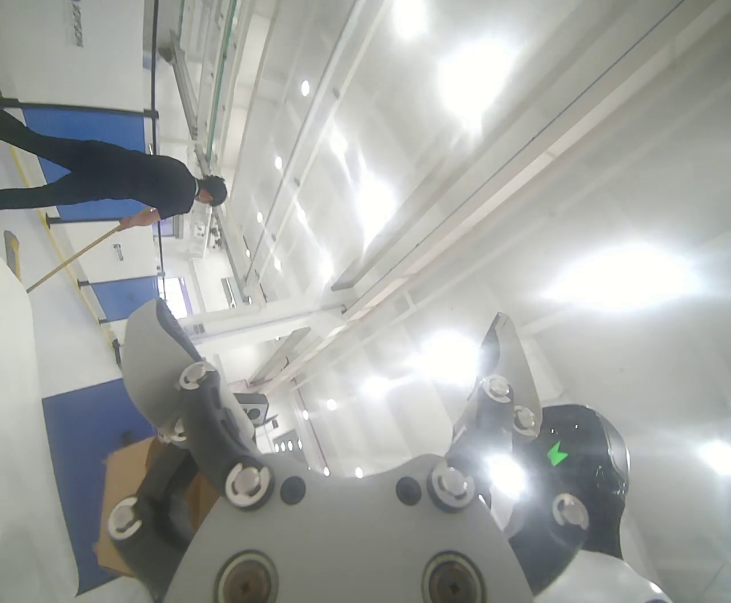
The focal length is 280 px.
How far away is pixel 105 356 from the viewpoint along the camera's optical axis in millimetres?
4306

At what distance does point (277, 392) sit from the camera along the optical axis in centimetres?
854.4

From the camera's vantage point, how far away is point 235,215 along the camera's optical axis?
672.2 centimetres

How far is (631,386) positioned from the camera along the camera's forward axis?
3.014m

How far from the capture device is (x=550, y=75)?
272.0 cm

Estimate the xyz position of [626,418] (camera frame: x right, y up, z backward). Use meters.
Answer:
(3.289, -1.423, -3.073)

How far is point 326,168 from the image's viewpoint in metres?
4.992

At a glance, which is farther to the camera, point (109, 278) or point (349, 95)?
point (349, 95)

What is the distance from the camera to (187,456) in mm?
82

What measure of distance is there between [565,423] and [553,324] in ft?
12.644

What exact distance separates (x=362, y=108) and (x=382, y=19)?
1.171 m

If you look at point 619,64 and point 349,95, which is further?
point 349,95

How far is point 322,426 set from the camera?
26.070ft

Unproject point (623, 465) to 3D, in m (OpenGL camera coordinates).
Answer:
(0.498, -0.304, -0.461)

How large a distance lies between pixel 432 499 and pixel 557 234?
4.278 m

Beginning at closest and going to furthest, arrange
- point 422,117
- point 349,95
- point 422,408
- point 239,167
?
point 422,117
point 349,95
point 422,408
point 239,167

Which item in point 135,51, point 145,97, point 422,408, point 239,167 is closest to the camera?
point 135,51

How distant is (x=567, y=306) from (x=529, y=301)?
0.478m

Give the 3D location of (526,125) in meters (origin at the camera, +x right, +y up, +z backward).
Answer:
(2.058, 2.116, -3.148)

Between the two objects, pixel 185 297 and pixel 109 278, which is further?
pixel 185 297

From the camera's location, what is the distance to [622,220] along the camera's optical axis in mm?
2831

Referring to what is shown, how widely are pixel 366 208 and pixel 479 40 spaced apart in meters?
2.733

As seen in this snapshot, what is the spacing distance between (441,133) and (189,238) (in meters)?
6.230
